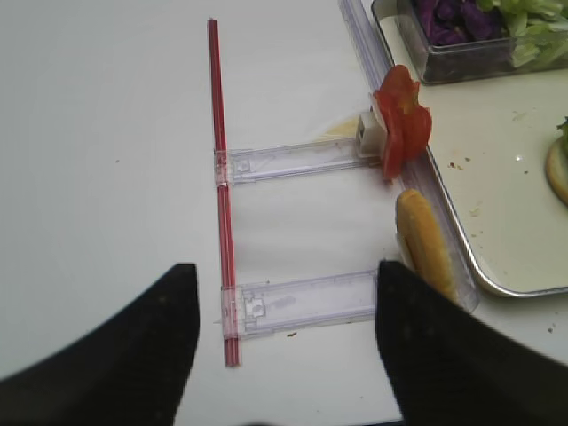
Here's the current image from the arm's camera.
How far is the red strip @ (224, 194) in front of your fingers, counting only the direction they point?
26.2 cm

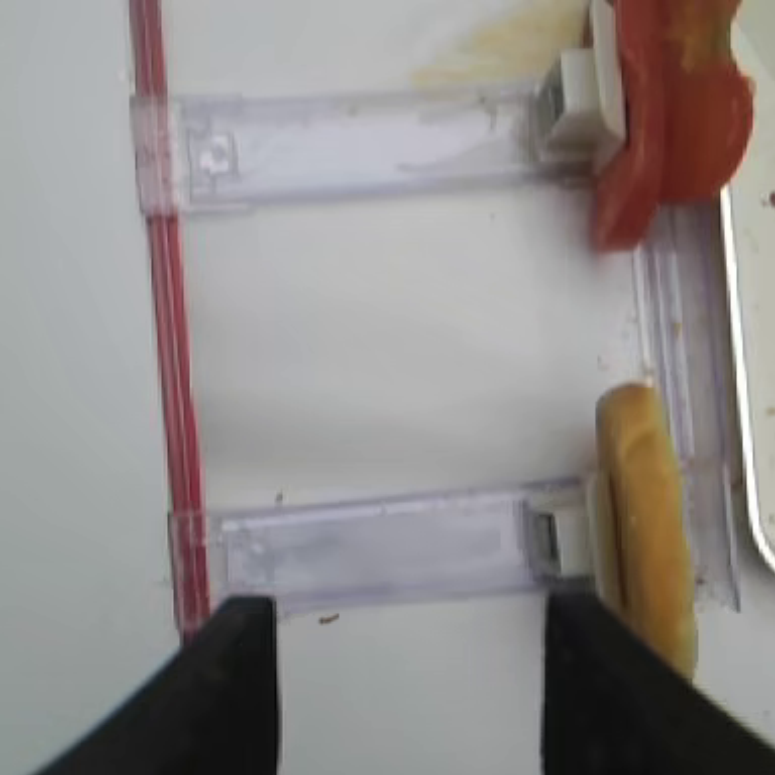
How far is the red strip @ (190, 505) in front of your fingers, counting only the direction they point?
20.1 cm

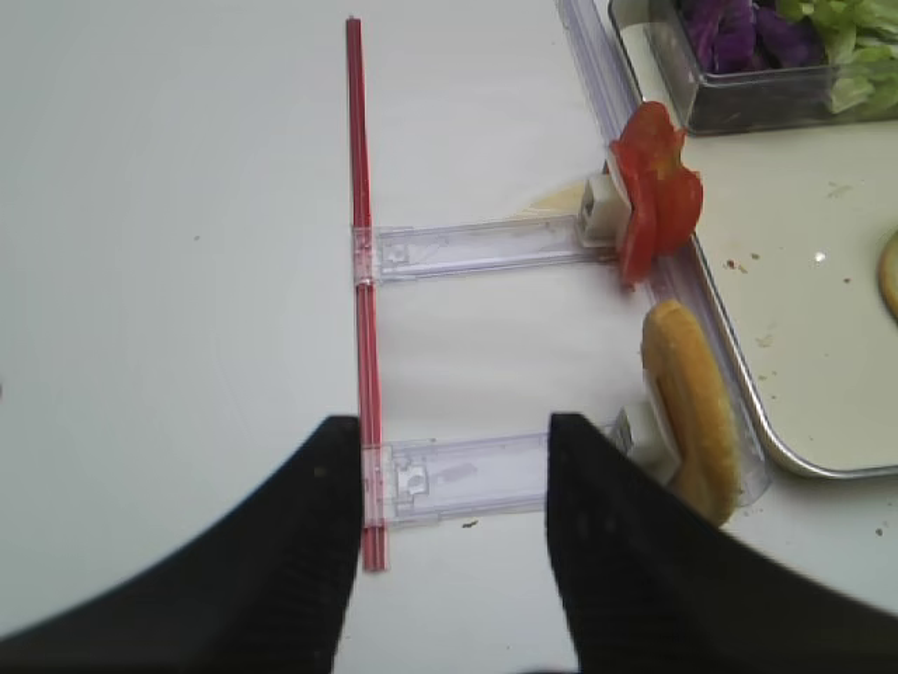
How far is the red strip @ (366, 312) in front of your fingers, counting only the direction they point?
25.4 cm

